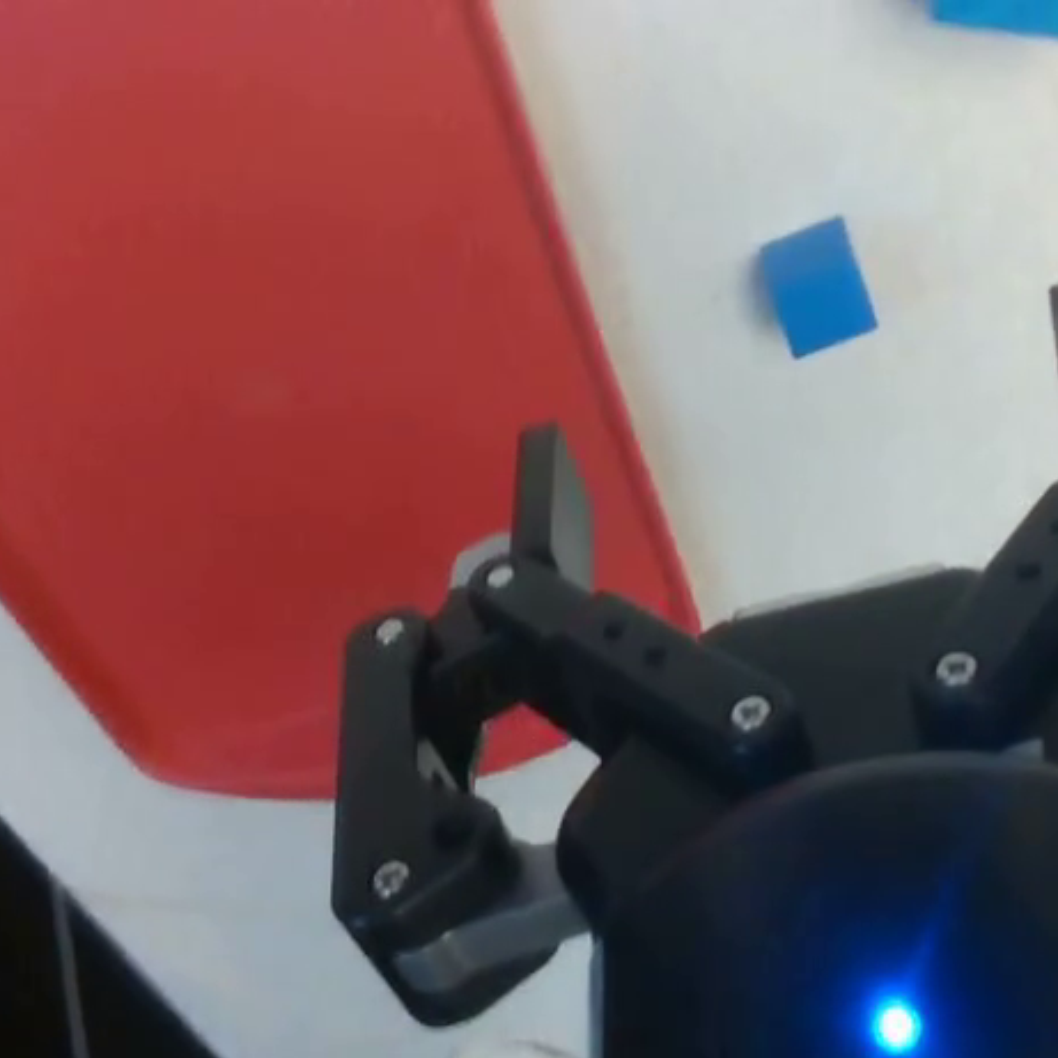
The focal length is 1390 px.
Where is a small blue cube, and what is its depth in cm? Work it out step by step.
Pixel: (811, 269)
Opposite edges: (797, 233), (837, 343)
Apparent size = √((837 − 797)² + (343 − 233)²) = 117 px
Real size ≈ 3.8 cm
Distance from the camera = focal length × real size ÷ apparent size = 1390 × 3.8 ÷ 117 = 45.1 cm
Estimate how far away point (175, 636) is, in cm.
58.4
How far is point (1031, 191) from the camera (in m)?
0.455
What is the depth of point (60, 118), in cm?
43.5
